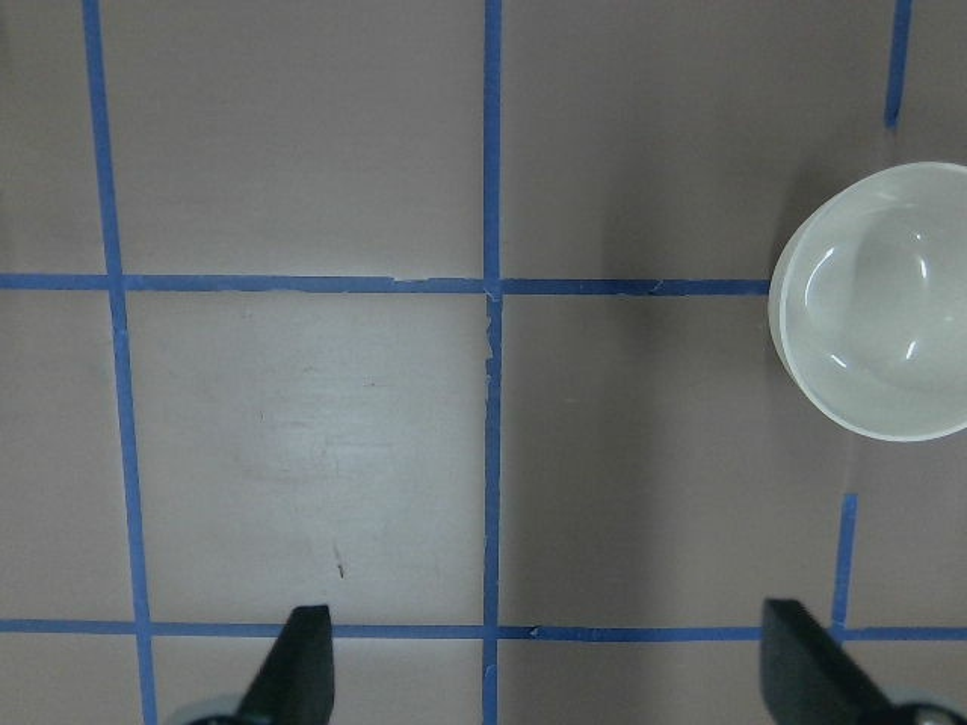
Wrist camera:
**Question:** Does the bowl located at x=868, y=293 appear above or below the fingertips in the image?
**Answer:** Above

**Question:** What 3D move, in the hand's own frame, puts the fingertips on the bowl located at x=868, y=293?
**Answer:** Right 227 millimeters, up 70 millimeters and forward 297 millimeters

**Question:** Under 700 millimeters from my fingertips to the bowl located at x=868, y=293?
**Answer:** Yes

